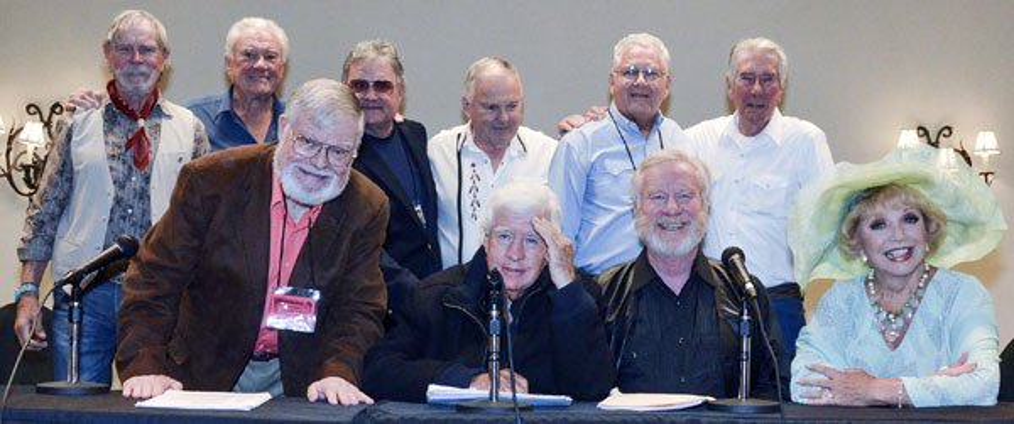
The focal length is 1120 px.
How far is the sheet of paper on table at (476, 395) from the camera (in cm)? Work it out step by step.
Edge pixels: (425, 393), (572, 402)
True span across the view ≈ 34.8 cm
Span in pixels = √((572 − 425)² + (402 − 393)²) = 147 px
Distance = focal length × true span / span in pixels = 1120 × 34.8 / 147 = 265.1 cm
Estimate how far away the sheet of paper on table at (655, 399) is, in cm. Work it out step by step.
Edge pixels: (603, 399), (706, 402)
True span across the view ≈ 24.0 cm
Span in pixels = √((706 − 603)² + (402 − 399)²) = 103 px
Distance = focal length × true span / span in pixels = 1120 × 24.0 / 103 = 261.0 cm
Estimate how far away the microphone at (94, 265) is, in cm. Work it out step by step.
Edge pixels: (57, 287), (133, 235)
True span across the view ≈ 23.5 cm
Span in pixels = √((133 − 57)² + (287 − 235)²) = 92 px
Distance = focal length × true span / span in pixels = 1120 × 23.5 / 92 = 286.1 cm
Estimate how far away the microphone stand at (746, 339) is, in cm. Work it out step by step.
Edge pixels: (748, 281), (747, 413)
True span across the view ≈ 31.2 cm
Span in pixels = √((748 − 747)² + (413 − 281)²) = 132 px
Distance = focal length × true span / span in pixels = 1120 × 31.2 / 132 = 264.7 cm
